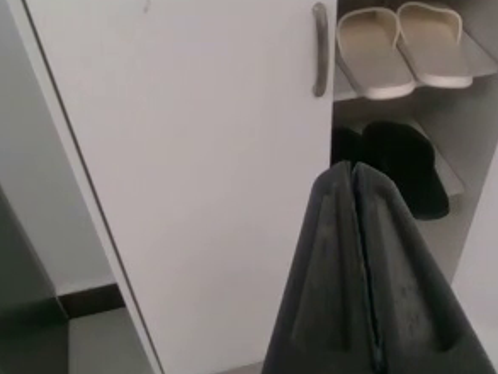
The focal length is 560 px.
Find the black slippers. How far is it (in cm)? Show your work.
Pixel: (420, 164)
Opposite edges: (345, 127), (446, 194)
Size in the image = √((446 − 345)² + (194 − 127)²) = 121 px
Actual size ≈ 18.3 cm
Distance from the camera = focal length × actual size ÷ size in the image = 560 × 18.3 ÷ 121 = 84.7 cm
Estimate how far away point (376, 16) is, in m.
0.66
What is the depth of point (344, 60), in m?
0.63
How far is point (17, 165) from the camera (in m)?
0.79
